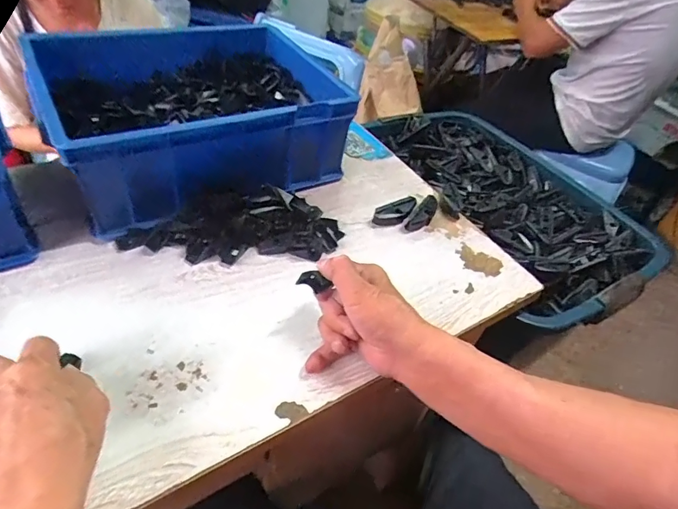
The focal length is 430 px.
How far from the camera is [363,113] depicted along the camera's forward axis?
5.647 feet

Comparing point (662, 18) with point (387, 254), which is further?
point (662, 18)

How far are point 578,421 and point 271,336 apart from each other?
0.910 feet

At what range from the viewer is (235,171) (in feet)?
1.709

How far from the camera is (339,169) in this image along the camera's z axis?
0.633 metres

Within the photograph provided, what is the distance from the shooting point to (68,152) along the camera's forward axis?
40.8 centimetres

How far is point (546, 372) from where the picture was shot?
146.4 cm

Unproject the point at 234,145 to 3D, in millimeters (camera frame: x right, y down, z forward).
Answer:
(-119, -125, 501)

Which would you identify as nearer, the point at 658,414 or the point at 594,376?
the point at 658,414

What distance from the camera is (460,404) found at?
350 mm

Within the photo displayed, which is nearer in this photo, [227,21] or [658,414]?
[658,414]

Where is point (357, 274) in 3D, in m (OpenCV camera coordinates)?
(0.017, 0.018, 0.380)

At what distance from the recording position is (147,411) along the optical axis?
0.369 m

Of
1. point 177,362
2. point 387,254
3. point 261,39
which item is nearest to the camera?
point 177,362

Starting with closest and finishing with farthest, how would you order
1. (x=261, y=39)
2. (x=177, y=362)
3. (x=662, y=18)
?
(x=177, y=362) → (x=261, y=39) → (x=662, y=18)

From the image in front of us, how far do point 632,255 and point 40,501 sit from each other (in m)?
0.795

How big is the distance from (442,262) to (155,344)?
0.329 meters

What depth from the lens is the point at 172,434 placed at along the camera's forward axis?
35.9cm

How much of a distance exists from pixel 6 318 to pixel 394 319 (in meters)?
0.357

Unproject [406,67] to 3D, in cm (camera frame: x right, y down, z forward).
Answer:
(24.9, -68.9, 158.3)

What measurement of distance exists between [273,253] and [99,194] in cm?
18.8

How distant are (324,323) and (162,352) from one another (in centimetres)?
15.1

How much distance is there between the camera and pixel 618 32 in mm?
1061
